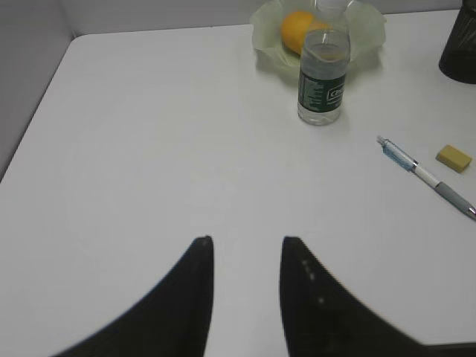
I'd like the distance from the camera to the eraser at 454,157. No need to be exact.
The eraser at 454,157 sits about 44 centimeters away.
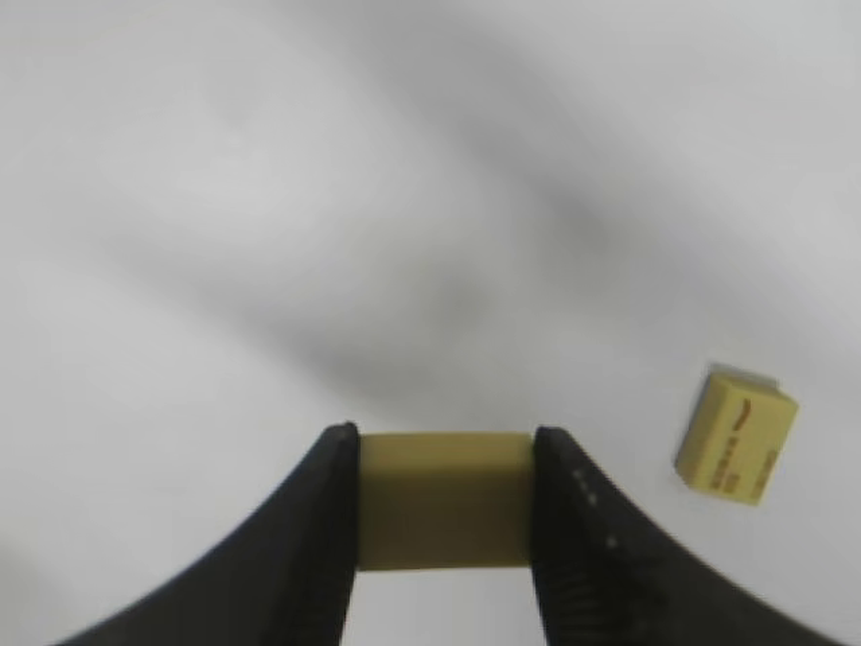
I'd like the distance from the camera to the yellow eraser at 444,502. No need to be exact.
The yellow eraser at 444,502 sits about 11 centimeters away.
